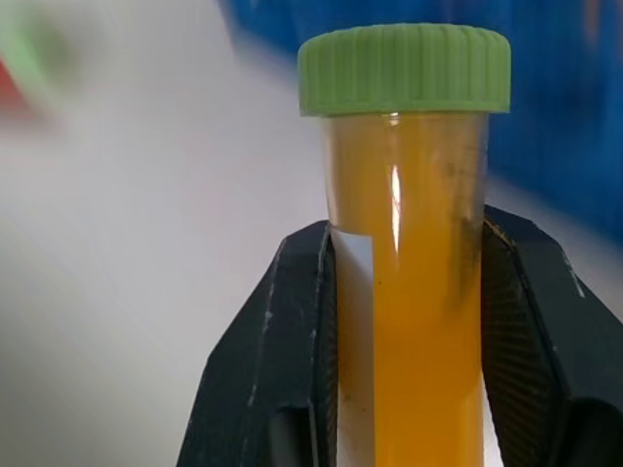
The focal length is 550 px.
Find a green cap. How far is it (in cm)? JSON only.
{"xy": [405, 69], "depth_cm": 7.4}
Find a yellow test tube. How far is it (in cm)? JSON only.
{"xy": [405, 268], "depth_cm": 7.8}
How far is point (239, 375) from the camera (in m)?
0.06
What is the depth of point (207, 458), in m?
0.06
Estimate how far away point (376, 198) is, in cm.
7.9
